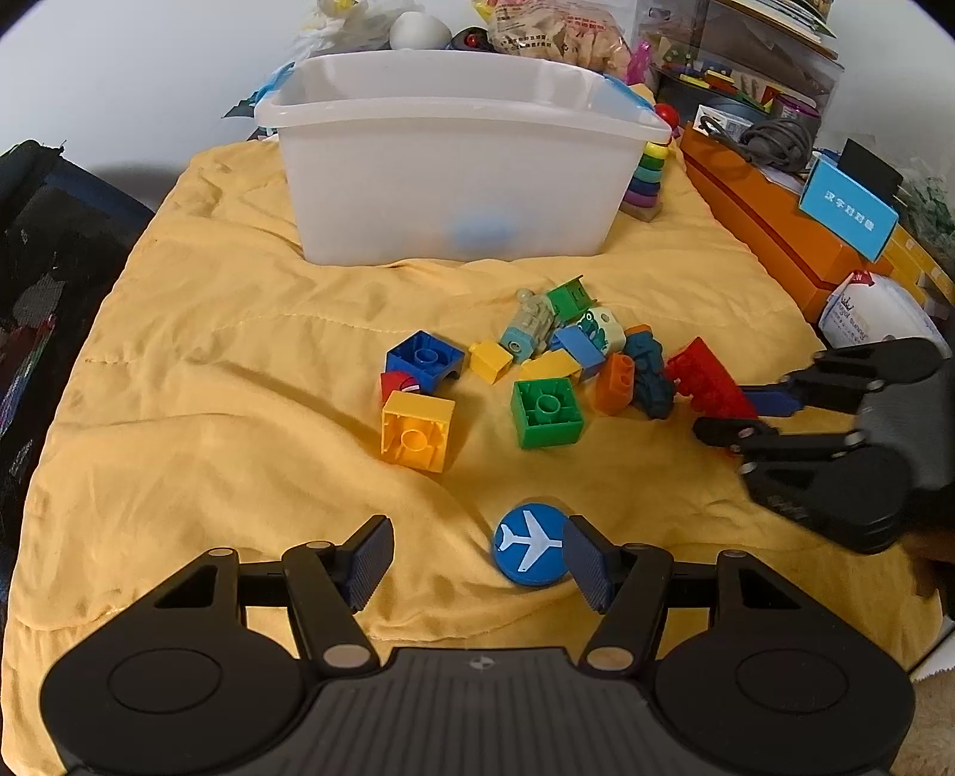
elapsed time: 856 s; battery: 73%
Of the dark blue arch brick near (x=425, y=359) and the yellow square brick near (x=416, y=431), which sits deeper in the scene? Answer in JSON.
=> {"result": "dark blue arch brick"}
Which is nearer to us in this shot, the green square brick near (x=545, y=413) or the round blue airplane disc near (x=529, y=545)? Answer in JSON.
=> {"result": "round blue airplane disc"}
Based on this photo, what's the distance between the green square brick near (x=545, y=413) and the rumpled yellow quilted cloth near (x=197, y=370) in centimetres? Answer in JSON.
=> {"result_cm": 20.2}
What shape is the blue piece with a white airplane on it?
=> Round
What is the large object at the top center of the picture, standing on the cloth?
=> A translucent white plastic bin
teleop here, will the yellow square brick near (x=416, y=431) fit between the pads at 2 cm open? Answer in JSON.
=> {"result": false}
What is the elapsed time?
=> 856 s
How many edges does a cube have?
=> 12
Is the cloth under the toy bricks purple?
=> No, the cloth is yellow.
